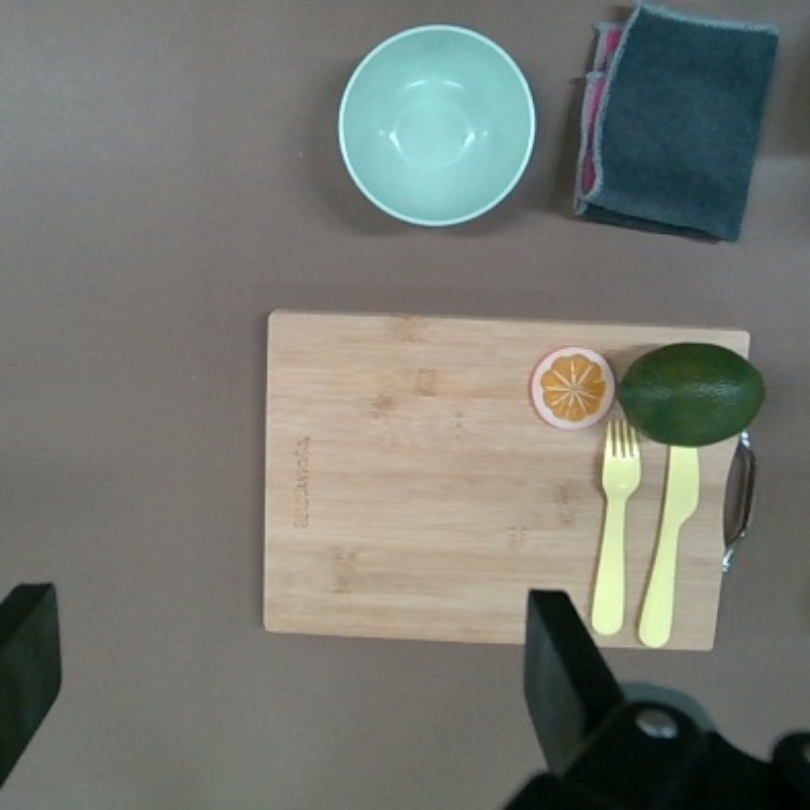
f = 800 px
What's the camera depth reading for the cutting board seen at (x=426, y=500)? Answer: 56.2 cm
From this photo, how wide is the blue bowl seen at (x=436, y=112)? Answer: 11.9 cm
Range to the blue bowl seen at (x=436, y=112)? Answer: 51.7 cm
